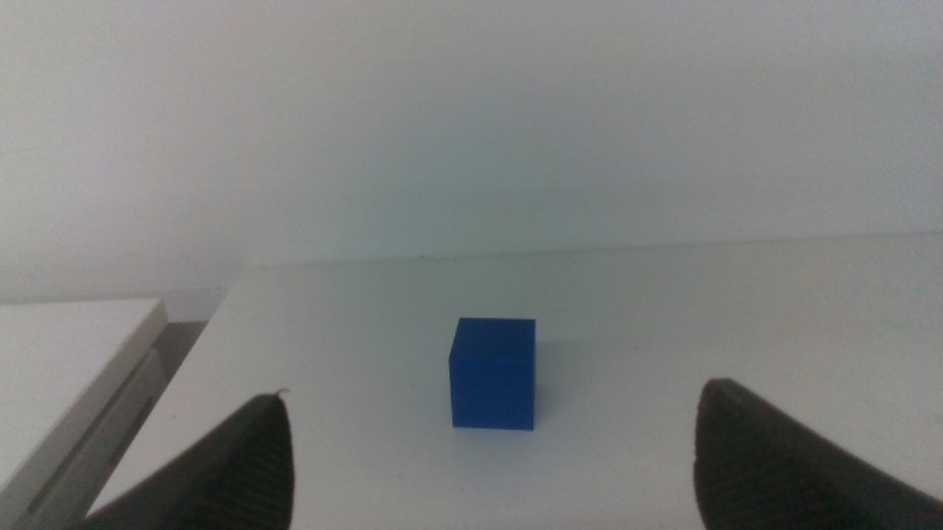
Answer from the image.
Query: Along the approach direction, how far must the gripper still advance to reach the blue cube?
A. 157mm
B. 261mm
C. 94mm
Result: B
